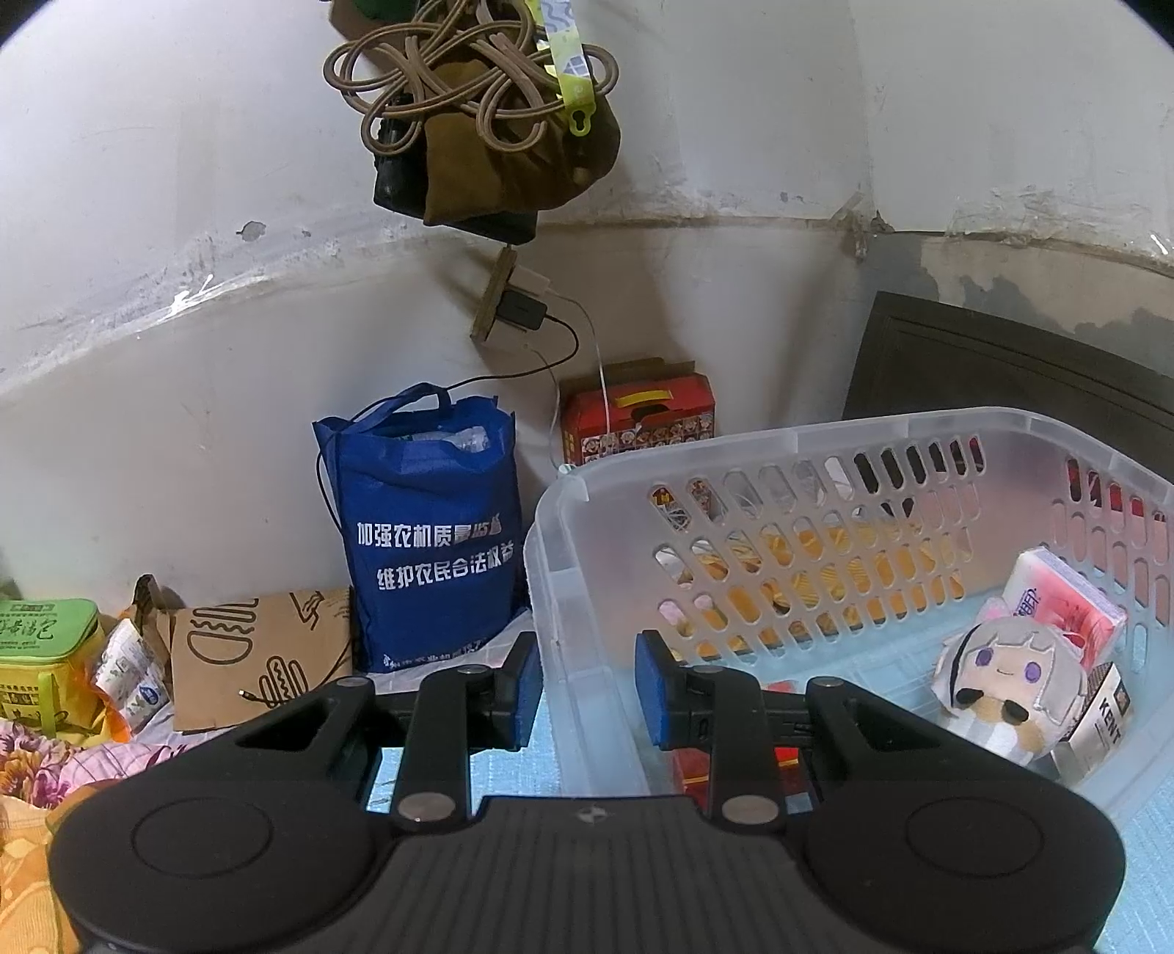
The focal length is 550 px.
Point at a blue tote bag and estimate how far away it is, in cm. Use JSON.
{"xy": [434, 529], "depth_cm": 66.8}
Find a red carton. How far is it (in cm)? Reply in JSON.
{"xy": [639, 419], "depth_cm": 86.1}
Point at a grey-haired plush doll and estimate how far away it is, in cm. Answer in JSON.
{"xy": [1006, 683], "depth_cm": 15.9}
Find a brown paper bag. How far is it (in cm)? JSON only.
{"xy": [257, 661], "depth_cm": 67.2}
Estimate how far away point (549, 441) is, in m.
0.867
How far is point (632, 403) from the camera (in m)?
0.860
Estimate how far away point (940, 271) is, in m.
0.867
